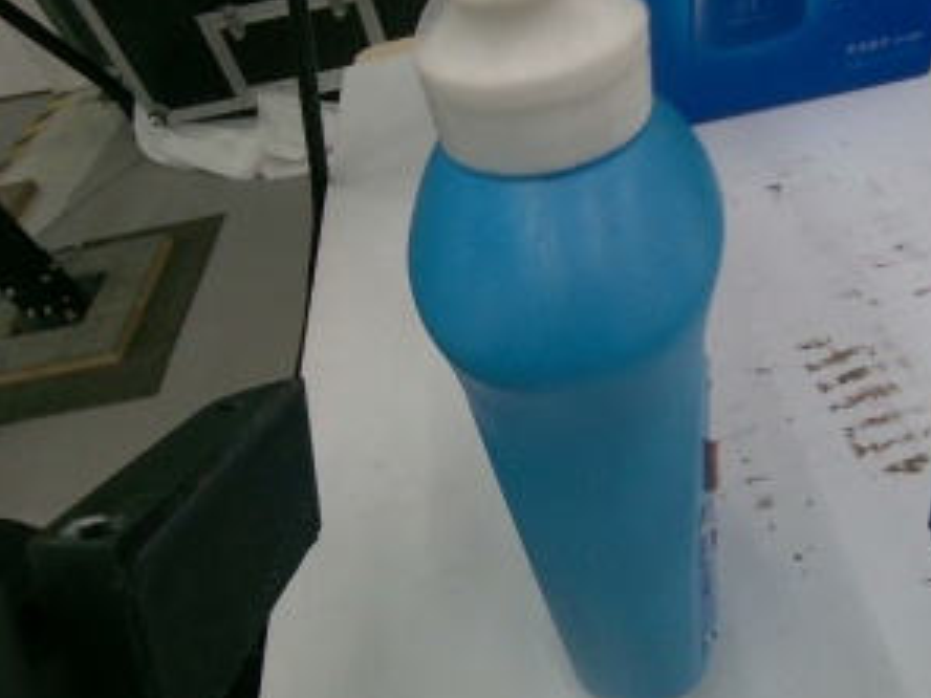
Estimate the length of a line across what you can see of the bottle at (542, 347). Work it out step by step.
True span ≈ 4.0 cm
Opposite edges: (438, 347), (702, 347)
Span in pixels = 702 − 438 = 264 px
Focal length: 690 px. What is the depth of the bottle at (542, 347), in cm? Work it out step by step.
Distance from the camera = focal length × true span ÷ span in pixels = 690 × 4.0 ÷ 264 = 10.5 cm
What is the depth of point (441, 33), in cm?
8.6
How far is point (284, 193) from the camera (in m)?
1.729
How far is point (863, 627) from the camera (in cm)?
21.2
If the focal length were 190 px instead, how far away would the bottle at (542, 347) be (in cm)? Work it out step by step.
Distance from the camera = focal length × true span ÷ span in pixels = 190 × 4.0 ÷ 264 = 2.9 cm
